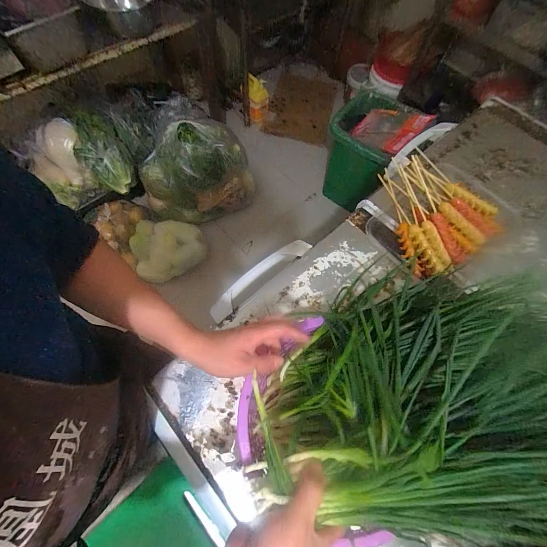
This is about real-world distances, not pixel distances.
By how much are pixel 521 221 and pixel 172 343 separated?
940 millimetres

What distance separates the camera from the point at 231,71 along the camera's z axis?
2.070 metres

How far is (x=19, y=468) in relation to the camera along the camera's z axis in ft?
0.702

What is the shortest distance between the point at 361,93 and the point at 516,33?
3.099ft

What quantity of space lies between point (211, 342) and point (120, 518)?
1.475ft

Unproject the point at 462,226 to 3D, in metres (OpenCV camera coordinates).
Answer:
(0.474, -0.118, 0.685)

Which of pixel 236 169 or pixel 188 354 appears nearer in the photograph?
pixel 188 354

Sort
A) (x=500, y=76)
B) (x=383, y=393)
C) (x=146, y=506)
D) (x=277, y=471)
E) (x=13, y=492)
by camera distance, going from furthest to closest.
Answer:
(x=500, y=76) > (x=146, y=506) > (x=383, y=393) > (x=277, y=471) > (x=13, y=492)

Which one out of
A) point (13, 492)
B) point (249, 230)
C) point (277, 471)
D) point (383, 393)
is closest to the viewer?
point (13, 492)

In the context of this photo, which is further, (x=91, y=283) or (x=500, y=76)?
(x=500, y=76)

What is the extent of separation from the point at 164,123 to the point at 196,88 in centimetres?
99.2

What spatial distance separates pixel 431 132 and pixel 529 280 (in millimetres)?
558

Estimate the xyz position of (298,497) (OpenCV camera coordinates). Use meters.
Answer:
(0.026, 0.235, 0.287)

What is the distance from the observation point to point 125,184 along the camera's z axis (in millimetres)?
1478

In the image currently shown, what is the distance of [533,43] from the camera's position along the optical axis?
3.849 feet

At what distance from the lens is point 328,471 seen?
31.5cm

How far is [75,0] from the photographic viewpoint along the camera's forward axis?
94.4cm

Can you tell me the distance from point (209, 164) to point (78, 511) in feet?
5.332

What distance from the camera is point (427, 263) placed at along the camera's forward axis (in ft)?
2.139

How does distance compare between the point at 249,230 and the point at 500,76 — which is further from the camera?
the point at 249,230

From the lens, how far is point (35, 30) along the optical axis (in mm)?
934

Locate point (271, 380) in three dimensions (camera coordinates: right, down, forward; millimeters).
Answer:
(-3, 208, 530)

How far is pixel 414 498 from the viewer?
0.274 meters
